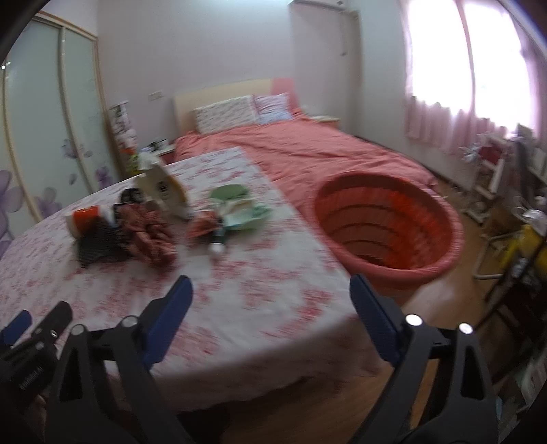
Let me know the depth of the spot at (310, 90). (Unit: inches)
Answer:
The depth is 97.0 in.
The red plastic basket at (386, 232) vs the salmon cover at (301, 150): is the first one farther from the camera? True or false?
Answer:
false
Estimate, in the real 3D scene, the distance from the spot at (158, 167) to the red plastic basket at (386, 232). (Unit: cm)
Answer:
I get 47.9 cm.
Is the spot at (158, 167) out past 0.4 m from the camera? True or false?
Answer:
false
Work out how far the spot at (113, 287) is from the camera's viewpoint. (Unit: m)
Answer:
Close to 0.204 m.
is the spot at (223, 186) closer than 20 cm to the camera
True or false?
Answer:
false
